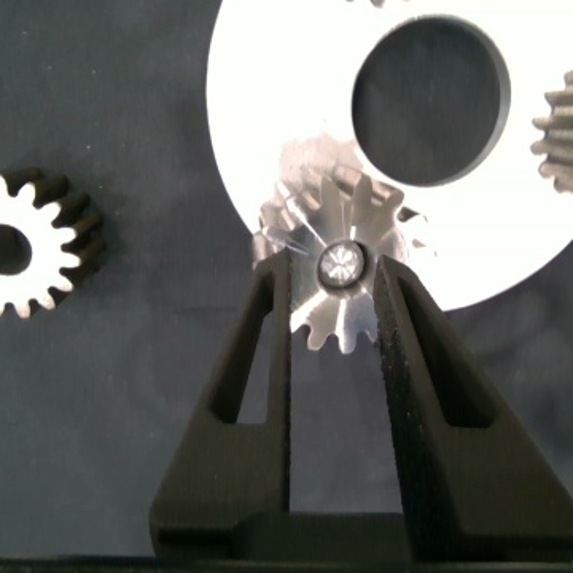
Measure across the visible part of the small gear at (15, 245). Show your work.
True size ≈ 4.2 cm
Edges: (5, 174), (27, 318)
Apparent size = sqrt((27 - 5)^2 + (318 - 174)^2) = 146 px
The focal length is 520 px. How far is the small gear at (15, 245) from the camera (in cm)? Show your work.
Depth = focal length * true size / apparent size = 520 * 4.2 / 146 = 15.0 cm
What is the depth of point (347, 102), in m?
0.162
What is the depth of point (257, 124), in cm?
16.1
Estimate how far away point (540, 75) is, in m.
0.164
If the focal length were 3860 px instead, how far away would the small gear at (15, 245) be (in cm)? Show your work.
Depth = focal length * true size / apparent size = 3860 * 4.2 / 146 = 111.0 cm
